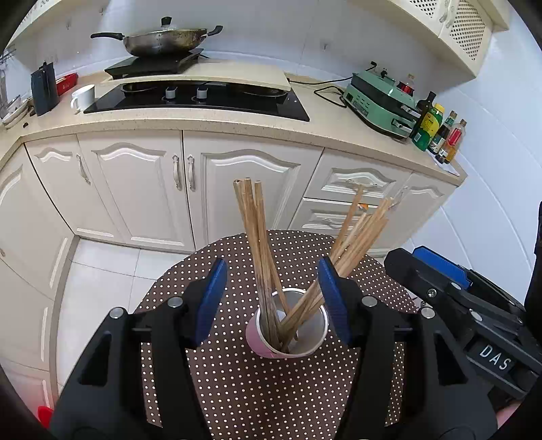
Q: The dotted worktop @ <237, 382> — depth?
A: About 8.3 in from the camera.
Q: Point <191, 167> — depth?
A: About 22.8 in from the camera.
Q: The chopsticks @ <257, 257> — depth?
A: About 6.4 in from the camera.
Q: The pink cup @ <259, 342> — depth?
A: About 7.6 in from the camera.
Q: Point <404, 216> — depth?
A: About 35.0 in from the camera.
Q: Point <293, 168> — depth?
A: About 24.6 in from the camera.
